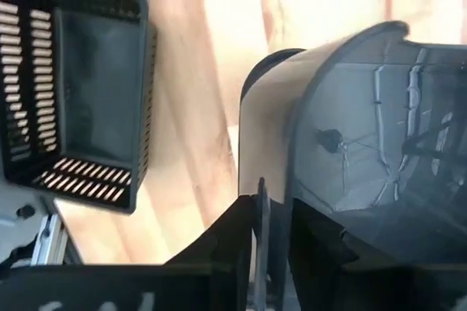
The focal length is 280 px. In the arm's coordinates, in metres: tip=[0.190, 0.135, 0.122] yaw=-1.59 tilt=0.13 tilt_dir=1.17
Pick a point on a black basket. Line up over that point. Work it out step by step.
Black basket: pixel (69, 91)
Where the gripper would land: (270, 204)
Gap right in the image ≈ -0.182 m
Gap up in the image ≈ 0.031 m
Image right, in the arm's axes = (cos(yaw), sin(yaw)) = (cos(-1.59), sin(-1.59)) = (-0.019, -1.000)
Image up, in the arm's axes = (-sin(yaw), cos(yaw)) = (1.000, -0.019)
Move = gap right × image right + gap up × image up = -0.182 × (-0.019, -1.000) + 0.031 × (1.000, -0.019) = (0.034, 0.181) m
New position = tip + move = (0.190, 0.135) + (0.034, 0.181) = (0.224, 0.316) m
Length of the move = √(0.034² + 0.181²) = 0.184 m
Lined up already (within 0.02 m)? 0.184 ≥ 0.02, so no
